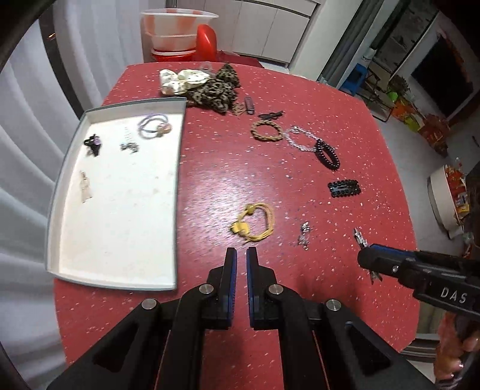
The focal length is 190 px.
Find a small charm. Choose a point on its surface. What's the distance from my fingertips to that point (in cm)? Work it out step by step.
Where the fingertips would meet: at (241, 253), depth: about 13.1 cm
Small charm: at (305, 229), depth: about 26.3 cm
Forward = object depth - fingertip depth = 26.3 - 13.1 = 13.2 cm
Right of the fingertips: about 9.6 cm
Down from the fingertips: about 0.2 cm
Distance = sqrt(forward^2 + right^2 + down^2) = sqrt(13.2^2 + 9.6^2 + 0.2^2) = 16.3 cm
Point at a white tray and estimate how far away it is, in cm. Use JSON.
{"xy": [115, 240], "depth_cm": 20.3}
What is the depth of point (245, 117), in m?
0.319
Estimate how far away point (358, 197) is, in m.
0.310
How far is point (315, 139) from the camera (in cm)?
33.6
